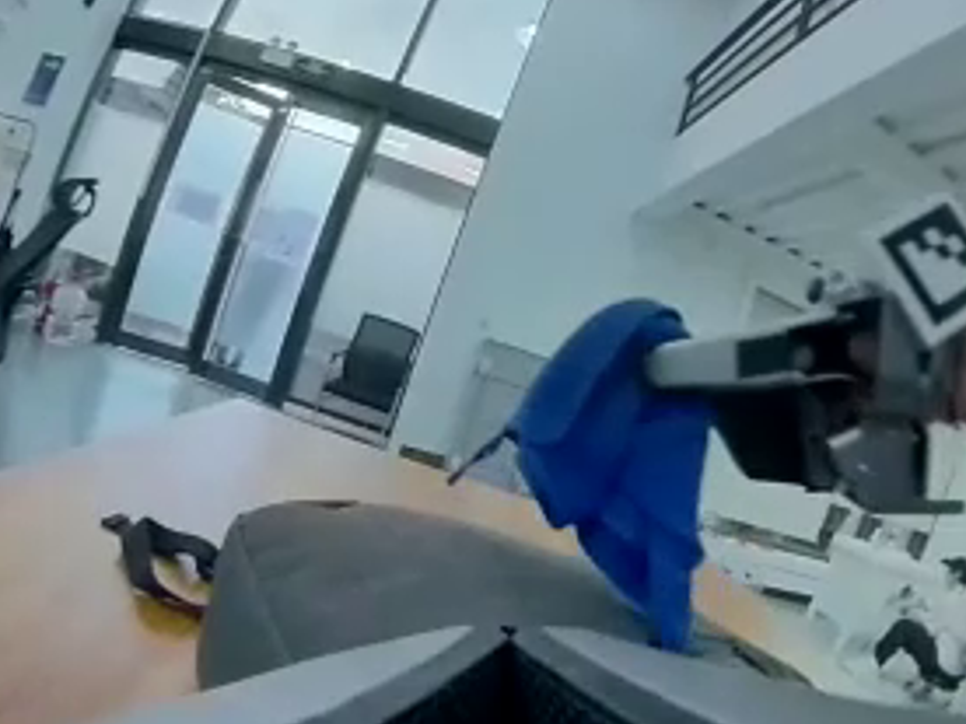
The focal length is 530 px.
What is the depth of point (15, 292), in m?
1.518
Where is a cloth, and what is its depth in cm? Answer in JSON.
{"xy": [621, 445], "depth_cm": 27.7}
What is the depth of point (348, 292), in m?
4.062
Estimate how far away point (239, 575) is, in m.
0.249
